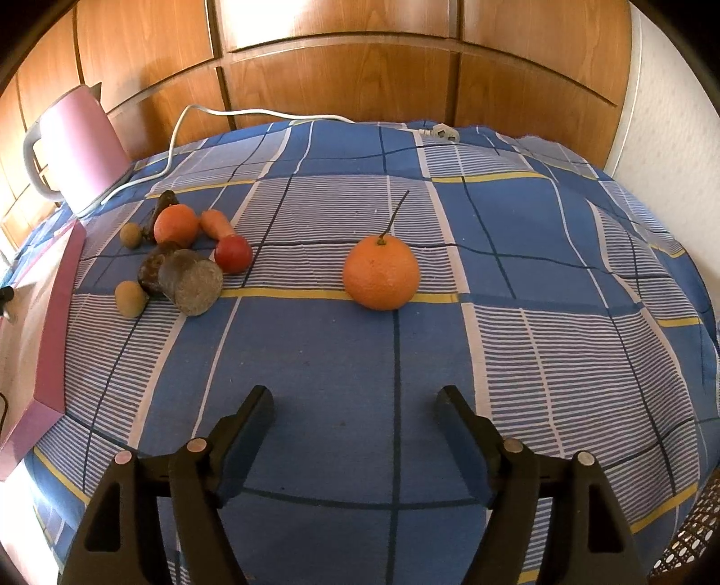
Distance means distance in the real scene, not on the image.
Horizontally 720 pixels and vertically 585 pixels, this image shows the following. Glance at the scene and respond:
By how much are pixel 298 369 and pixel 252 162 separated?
0.917 ft

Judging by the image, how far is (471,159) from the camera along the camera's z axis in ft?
0.766

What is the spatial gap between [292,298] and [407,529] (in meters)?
0.132

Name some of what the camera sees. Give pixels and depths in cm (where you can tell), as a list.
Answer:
- white power cord [225, 113]
- unplugged plug [443, 131]: 28.5 cm
- lone orange [381, 272]: 13.0 cm

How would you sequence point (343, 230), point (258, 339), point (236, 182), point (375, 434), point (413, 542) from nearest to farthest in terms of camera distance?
1. point (413, 542)
2. point (375, 434)
3. point (258, 339)
4. point (343, 230)
5. point (236, 182)

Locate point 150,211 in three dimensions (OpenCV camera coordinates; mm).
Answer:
(-236, -119, 241)

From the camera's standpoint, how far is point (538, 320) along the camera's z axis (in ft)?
0.465

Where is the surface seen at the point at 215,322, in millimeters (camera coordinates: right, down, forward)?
(-81, 5, 147)

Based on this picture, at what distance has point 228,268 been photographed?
0.163 m

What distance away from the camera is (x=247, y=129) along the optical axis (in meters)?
0.359

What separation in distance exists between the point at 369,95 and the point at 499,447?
48.8 cm

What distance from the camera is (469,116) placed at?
0.357m

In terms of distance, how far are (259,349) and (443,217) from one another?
0.546 feet

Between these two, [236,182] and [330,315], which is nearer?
[330,315]

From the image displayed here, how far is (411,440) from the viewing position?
0.348ft

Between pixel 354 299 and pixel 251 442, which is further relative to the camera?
pixel 354 299

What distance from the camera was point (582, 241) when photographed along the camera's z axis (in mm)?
188

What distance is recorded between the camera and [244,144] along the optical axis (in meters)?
0.328
